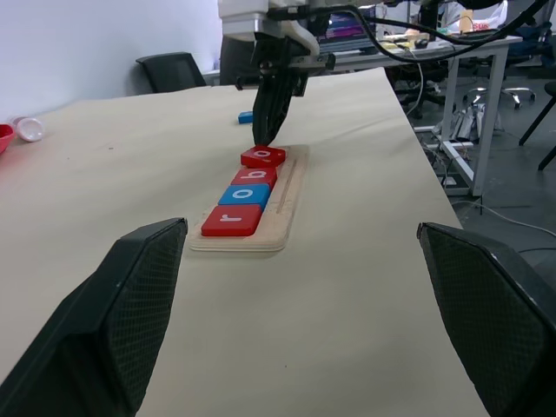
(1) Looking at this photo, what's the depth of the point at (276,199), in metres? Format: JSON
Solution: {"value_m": 0.228}
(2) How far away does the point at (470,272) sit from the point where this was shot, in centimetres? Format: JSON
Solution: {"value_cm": 7.4}
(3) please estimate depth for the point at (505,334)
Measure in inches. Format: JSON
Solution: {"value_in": 2.5}
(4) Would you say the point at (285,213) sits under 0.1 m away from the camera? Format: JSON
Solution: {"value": false}
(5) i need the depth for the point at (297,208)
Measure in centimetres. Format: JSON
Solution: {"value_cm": 22.9}
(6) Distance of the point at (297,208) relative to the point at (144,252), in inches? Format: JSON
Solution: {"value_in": 6.5}
